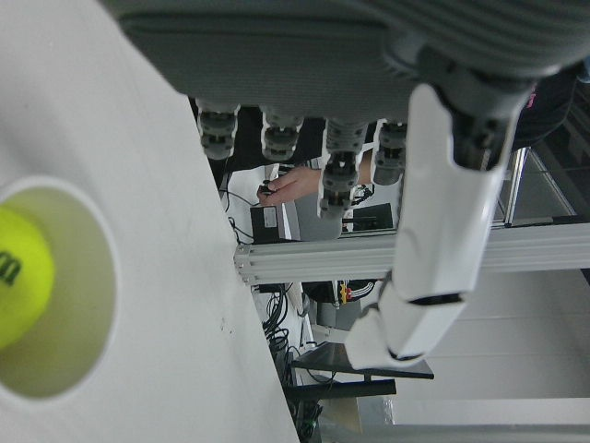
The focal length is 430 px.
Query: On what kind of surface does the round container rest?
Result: It rests on a plain white surface that resembles a tabletop.
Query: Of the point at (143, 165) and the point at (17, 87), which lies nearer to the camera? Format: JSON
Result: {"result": "point at (17, 87)"}
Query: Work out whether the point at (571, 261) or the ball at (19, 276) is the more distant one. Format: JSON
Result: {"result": "point at (571, 261)"}
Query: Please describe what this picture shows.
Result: A grey and white robotic hand extends over a white surface beside a white container holding a yellow-green ball, with a person's hand, cables and equipment visible in the background.
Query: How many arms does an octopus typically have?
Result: An octopus typically has eight arms.
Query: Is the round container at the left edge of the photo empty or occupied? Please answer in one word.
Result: Occupied
